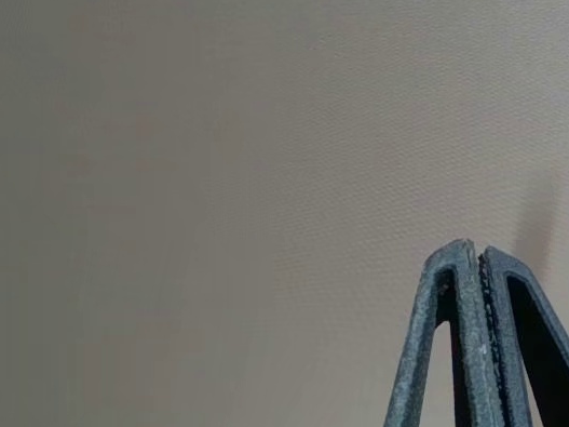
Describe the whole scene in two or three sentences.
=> A plain greyish-beige surface with a fine texture fills most of the view, darker toward the left. Two worn dark grey gripper fingers come in at the lower right with their tips close together. There's a faint shadow or reflection on the surface near the fingers.
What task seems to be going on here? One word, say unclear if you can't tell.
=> Unclear
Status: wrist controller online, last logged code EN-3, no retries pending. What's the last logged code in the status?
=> EN-3
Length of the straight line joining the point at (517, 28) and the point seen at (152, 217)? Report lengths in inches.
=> 10.4
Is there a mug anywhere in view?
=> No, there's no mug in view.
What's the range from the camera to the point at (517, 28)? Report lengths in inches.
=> 16.7
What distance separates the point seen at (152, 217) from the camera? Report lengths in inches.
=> 19.5
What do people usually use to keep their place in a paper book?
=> A bookmark
